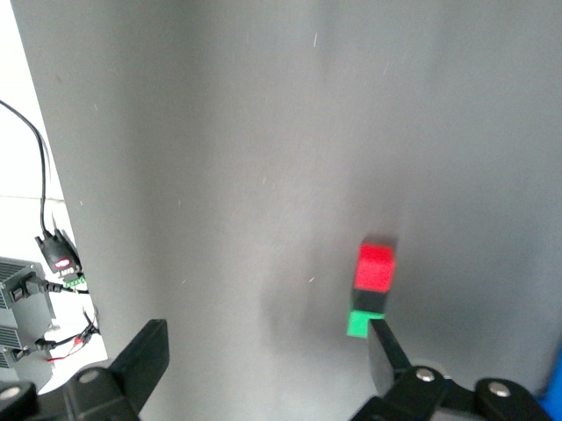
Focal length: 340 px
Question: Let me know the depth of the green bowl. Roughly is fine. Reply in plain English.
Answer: There isn't a green bowl in this view.

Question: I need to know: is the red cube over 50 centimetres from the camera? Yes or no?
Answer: No

